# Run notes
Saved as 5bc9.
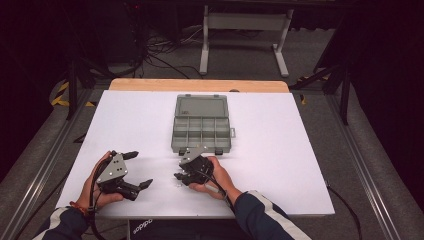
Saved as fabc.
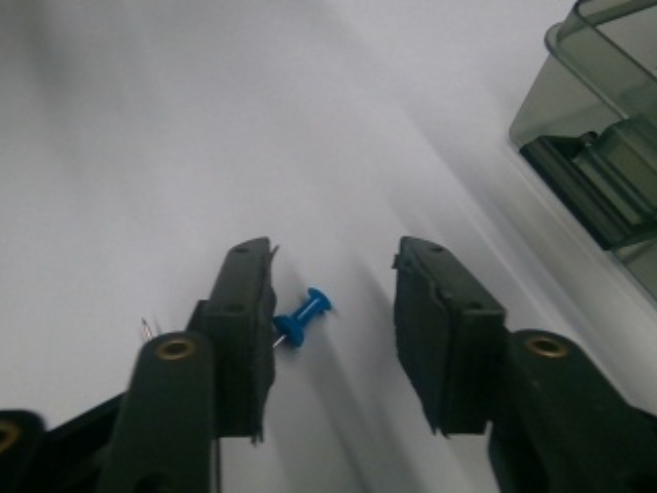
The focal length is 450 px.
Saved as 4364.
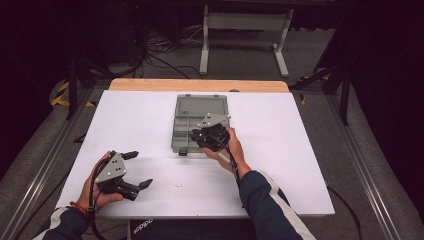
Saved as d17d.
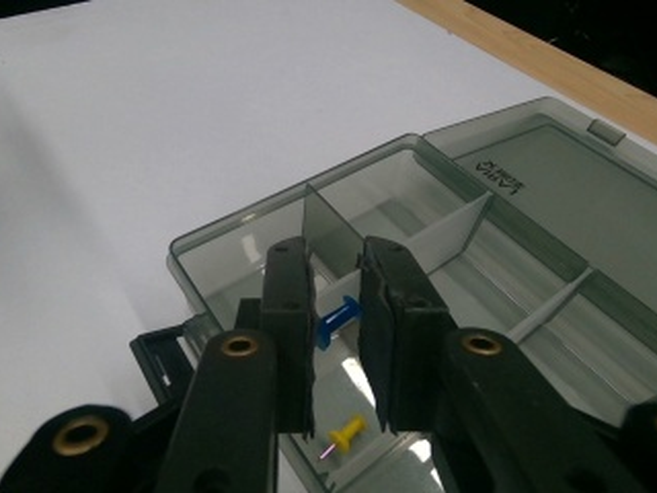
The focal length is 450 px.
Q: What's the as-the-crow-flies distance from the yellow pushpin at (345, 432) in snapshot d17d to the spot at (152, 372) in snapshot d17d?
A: 7.0 centimeters
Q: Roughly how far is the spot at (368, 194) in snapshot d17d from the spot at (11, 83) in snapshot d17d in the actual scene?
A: 25.8 centimeters
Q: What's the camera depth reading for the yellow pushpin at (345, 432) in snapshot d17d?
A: 15.9 centimeters
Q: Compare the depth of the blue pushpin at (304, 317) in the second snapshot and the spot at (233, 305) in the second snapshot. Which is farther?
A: The blue pushpin at (304, 317) in the second snapshot
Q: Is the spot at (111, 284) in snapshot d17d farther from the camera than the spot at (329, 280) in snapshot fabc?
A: Yes
